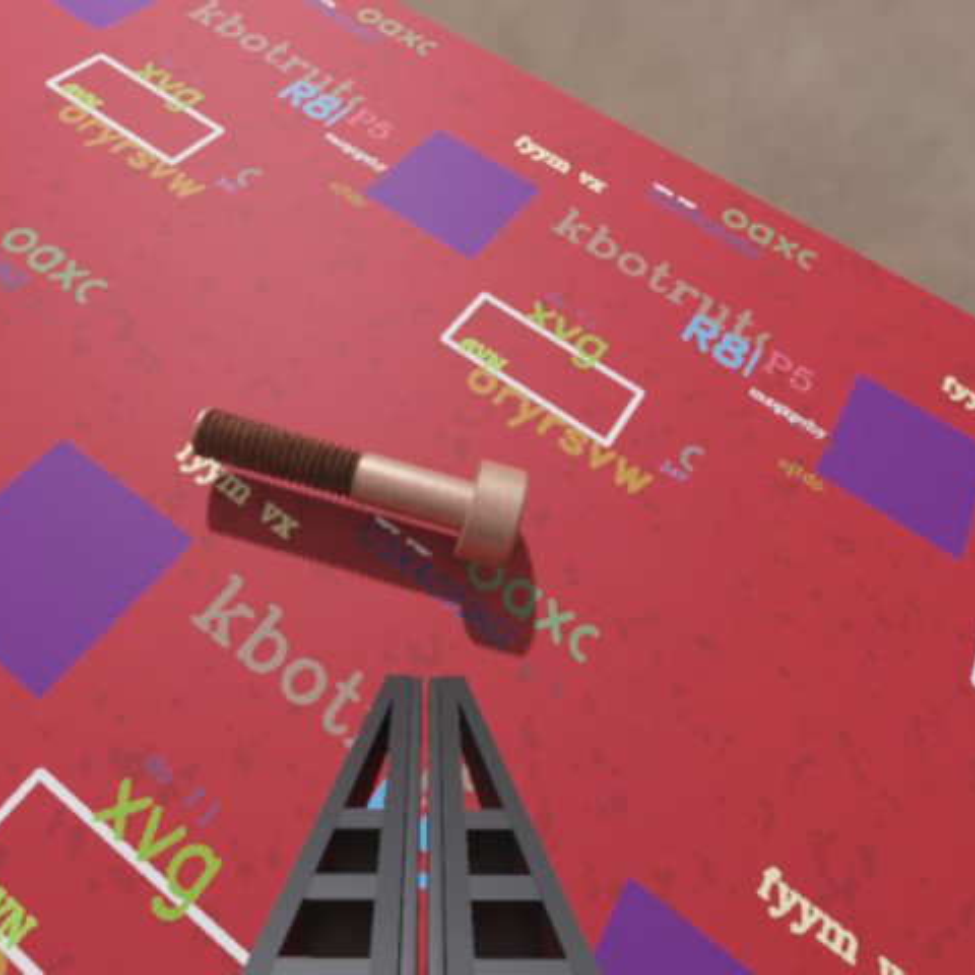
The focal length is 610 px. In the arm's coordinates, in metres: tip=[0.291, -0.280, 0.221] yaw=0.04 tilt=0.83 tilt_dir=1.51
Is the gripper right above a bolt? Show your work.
Bolt: pixel (376, 482)
Going straight down, the gripper lands at: (385, 737)
Error right in the picture: about -0.008 m
Error up in the picture: about 0.083 m
Picture right, in the arm's axes = (cos(yaw), sin(yaw)) = (cos(0.04), sin(0.04)) = (0.999, 0.040)
Picture up, in the arm's axes = (-sin(yaw), cos(yaw)) = (-0.040, 0.999)
Move = error right * picture right + error up * picture up = -0.008 * (0.999, 0.040) + 0.083 * (-0.040, 0.999) = (-0.011, 0.083) m
New position = tip + move = (0.291, -0.280) + (-0.011, 0.083) = (0.280, -0.197) m
Distance to move = sqrt((-0.011)^2 + 0.083^2) = 0.084 m
Lined up (within 0.02 m)? 0.084 >= 0.02, so no
